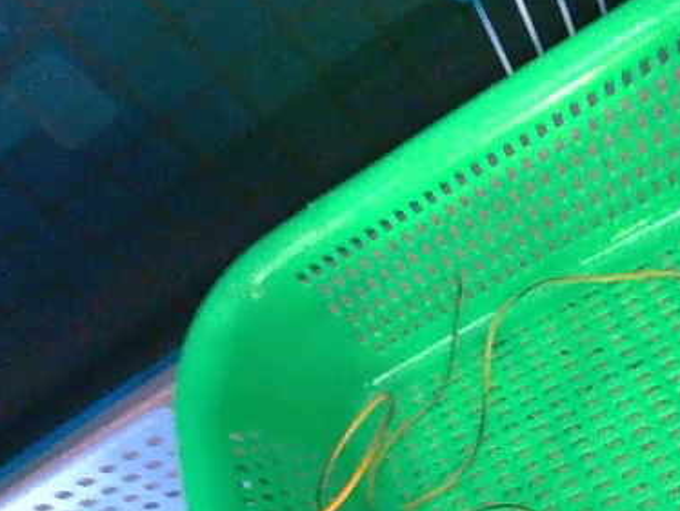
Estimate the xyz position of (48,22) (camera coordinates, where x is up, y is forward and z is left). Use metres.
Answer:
(0.096, 0.298, 0.121)

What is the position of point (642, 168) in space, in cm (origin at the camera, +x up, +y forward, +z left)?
(3.7, 31.1, -13.0)

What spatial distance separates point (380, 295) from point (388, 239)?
0.109ft

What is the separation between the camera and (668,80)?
11.16 inches

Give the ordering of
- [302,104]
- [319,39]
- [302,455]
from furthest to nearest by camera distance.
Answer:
[302,104]
[319,39]
[302,455]

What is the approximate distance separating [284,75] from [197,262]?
12.7cm

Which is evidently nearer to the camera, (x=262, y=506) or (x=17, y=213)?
(x=262, y=506)

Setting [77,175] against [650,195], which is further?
[77,175]

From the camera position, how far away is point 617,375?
30.3 centimetres

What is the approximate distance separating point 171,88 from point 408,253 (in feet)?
0.442

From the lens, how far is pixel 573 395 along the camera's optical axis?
30.7 centimetres

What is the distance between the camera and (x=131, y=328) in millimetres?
440

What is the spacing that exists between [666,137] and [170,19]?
0.216 meters

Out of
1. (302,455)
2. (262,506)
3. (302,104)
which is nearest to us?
(262,506)

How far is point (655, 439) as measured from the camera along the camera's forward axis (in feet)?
0.927

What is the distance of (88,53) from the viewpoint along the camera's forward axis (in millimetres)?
312

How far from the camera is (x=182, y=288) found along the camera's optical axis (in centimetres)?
42.9

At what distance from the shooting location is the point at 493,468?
309 mm

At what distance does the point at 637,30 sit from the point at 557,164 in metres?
0.058

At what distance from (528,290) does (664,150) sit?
0.082m

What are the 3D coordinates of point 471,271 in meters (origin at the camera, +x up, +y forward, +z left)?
(-0.008, 0.329, -0.060)

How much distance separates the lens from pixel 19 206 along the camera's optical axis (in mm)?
354
